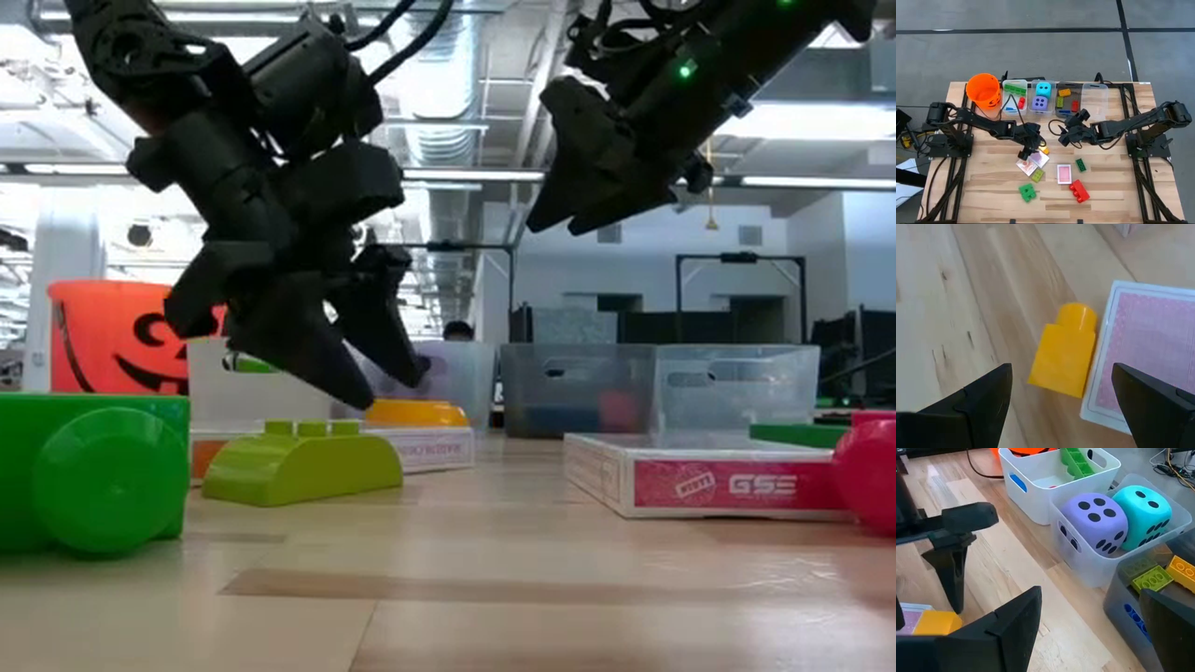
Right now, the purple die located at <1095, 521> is 17 centimetres from the gripper tips.
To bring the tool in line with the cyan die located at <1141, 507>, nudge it right.
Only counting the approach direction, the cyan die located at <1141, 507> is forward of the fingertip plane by 21 centimetres.
